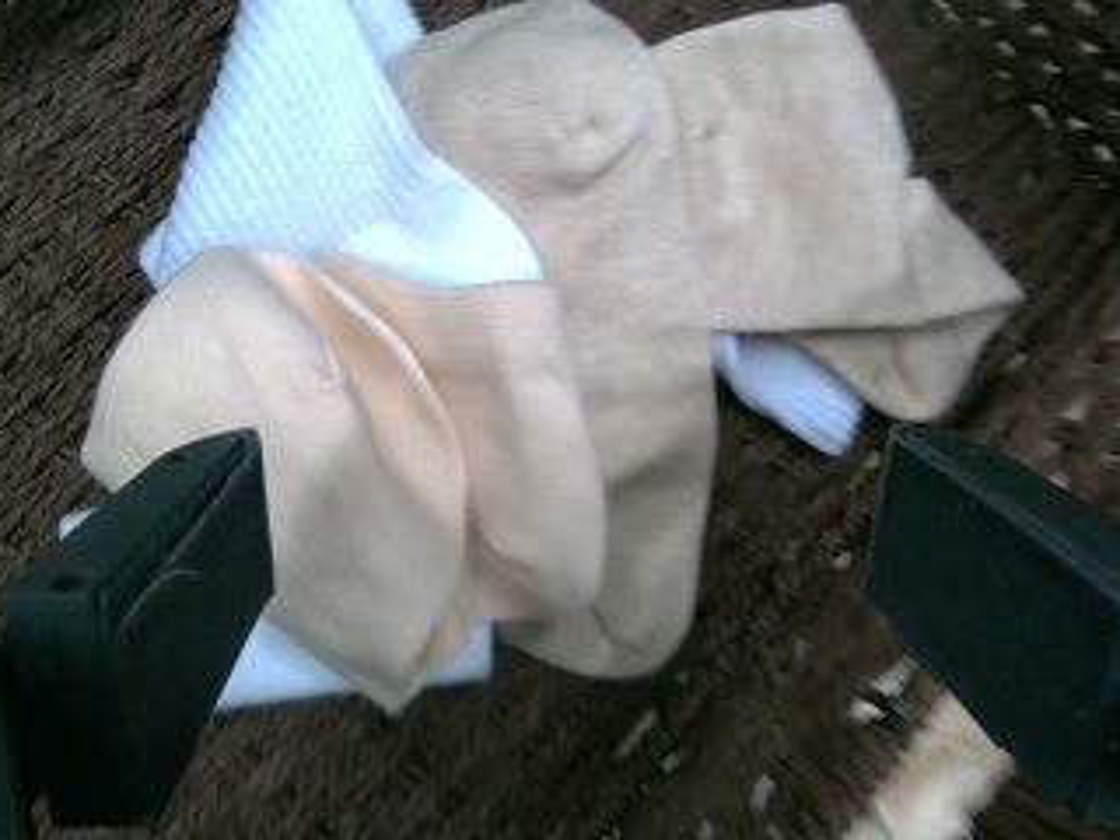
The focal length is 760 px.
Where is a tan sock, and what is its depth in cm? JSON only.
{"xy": [232, 358], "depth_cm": 14.0}
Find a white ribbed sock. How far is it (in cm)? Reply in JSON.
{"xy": [782, 383], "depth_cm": 19.9}
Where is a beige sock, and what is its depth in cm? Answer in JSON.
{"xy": [530, 85], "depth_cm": 17.3}
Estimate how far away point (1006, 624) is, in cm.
7.4
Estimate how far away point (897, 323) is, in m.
0.190
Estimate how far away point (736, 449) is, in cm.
20.5
